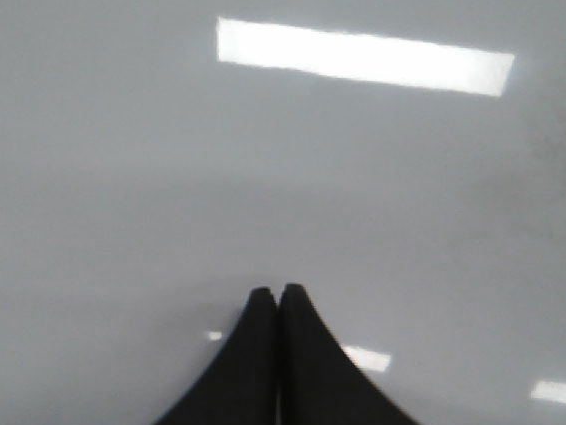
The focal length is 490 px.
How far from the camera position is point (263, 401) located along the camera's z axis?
0.227ft

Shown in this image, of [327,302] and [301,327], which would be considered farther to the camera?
[327,302]

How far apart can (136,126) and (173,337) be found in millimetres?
61

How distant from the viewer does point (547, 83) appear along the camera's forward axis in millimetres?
146

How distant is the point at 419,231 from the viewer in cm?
14.0

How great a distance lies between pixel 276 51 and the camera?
14.4cm

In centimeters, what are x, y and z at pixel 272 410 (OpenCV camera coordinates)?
(-0.2, 3.0, 7.6)

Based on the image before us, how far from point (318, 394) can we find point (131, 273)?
0.084 m

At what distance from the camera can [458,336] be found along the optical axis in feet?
0.449

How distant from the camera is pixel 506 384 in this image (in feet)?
0.446

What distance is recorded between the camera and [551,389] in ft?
0.447

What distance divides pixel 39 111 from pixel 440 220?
11.9 cm

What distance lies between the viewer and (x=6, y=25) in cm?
14.2

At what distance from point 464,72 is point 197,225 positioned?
0.090 meters

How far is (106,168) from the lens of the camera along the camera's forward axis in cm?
13.9

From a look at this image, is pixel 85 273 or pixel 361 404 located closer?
pixel 361 404

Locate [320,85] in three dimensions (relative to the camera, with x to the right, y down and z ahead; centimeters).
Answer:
(1.1, -3.7, 14.3)

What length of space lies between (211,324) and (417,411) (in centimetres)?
6.0

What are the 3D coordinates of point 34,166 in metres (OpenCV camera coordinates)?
(-0.070, -0.013, 0.138)

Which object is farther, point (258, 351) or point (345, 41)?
point (345, 41)

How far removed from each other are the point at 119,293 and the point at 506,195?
0.112m
